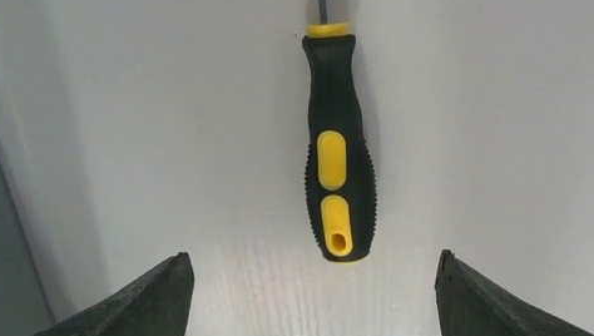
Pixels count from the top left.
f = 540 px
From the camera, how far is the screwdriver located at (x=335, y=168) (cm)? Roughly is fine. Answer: 22
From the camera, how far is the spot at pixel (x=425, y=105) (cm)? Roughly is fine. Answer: 23
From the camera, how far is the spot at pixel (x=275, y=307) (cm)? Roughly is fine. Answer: 28
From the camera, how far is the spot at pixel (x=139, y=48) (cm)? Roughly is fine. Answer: 24
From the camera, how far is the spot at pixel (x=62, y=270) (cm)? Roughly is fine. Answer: 28
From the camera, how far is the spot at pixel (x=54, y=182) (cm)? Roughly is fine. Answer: 26
